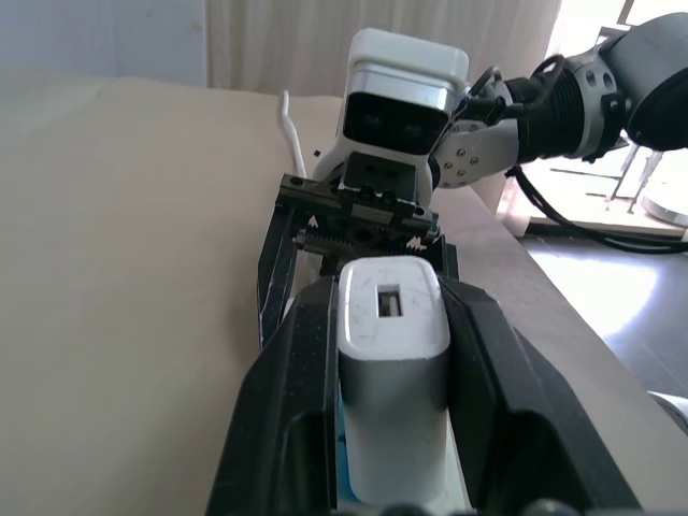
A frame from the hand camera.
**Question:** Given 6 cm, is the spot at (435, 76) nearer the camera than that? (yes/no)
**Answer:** No

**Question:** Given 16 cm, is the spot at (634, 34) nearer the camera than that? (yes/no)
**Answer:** No

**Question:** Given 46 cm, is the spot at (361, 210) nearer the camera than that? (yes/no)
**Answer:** Yes

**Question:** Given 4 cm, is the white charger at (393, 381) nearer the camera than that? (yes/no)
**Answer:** No

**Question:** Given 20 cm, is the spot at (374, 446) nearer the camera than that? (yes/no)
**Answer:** Yes

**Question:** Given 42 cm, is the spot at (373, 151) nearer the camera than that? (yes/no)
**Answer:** Yes

